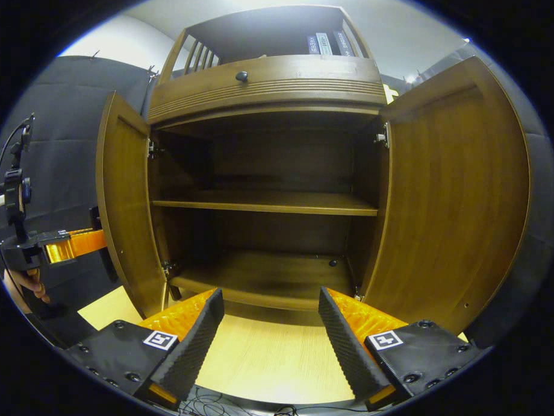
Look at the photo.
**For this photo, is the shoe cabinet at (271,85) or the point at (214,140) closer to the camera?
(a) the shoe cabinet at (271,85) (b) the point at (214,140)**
a

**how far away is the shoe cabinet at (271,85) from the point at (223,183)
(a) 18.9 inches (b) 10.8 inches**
a

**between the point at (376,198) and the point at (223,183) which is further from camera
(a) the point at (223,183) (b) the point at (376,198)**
a

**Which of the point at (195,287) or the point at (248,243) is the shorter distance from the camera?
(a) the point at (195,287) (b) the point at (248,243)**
a

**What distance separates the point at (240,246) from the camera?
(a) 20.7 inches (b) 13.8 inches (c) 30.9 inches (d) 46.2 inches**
c

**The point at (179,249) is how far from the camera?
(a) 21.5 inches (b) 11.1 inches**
a

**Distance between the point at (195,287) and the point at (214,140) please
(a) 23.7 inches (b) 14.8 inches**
a

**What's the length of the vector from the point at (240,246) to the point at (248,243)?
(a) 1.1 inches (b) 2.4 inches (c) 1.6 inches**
c

